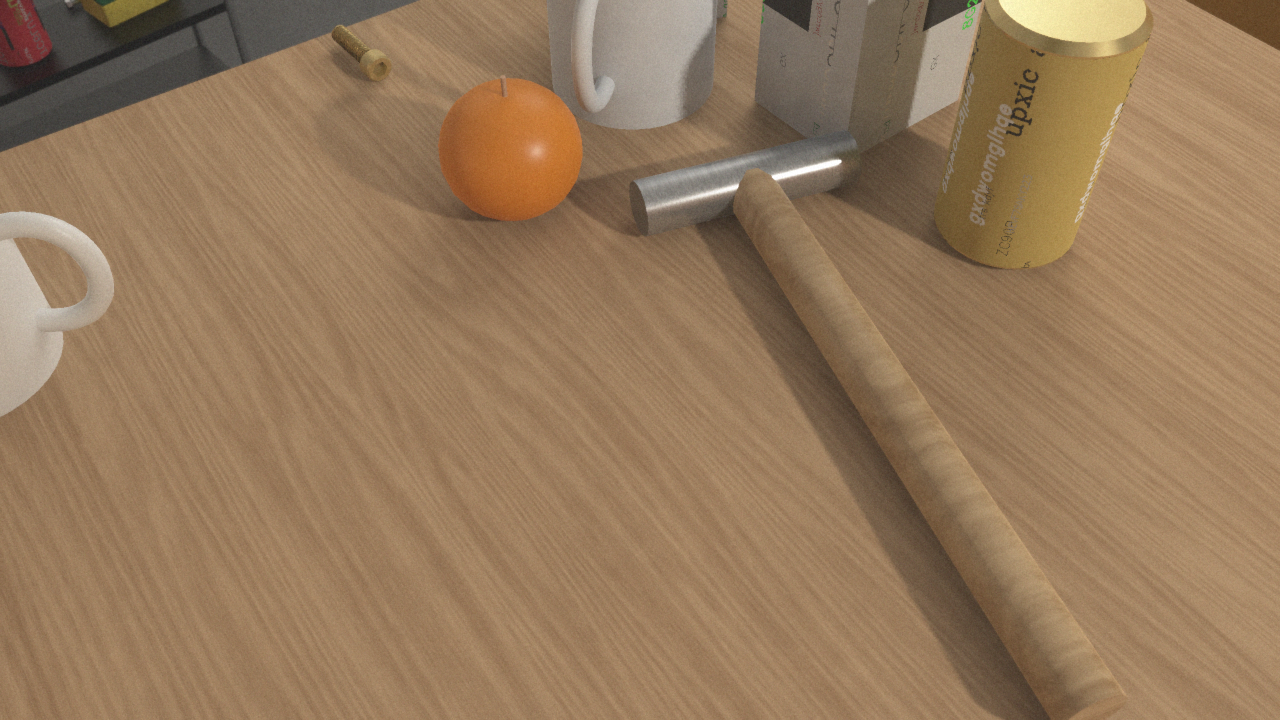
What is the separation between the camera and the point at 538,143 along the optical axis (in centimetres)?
52.2

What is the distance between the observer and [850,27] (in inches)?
21.25

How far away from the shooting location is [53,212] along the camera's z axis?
57.1cm

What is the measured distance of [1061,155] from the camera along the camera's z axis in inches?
19.15

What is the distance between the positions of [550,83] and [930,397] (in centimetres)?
28.1

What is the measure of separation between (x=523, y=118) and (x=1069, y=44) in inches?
9.04

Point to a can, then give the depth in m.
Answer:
(1036, 125), 0.477 m

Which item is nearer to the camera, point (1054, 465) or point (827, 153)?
point (1054, 465)

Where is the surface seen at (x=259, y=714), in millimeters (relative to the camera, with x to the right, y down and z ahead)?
(-130, 121, 400)

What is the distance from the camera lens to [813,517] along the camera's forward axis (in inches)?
17.80

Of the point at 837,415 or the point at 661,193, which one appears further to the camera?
the point at 661,193

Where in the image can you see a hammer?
(890, 404)

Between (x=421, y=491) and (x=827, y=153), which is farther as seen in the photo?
(x=827, y=153)

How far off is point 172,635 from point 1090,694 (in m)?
0.32

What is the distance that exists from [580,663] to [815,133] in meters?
0.31

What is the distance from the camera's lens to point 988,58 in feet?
1.56

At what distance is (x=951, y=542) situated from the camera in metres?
0.42

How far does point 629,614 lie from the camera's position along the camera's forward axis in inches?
16.72

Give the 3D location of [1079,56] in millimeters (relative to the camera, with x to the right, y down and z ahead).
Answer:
(170, -117, 451)
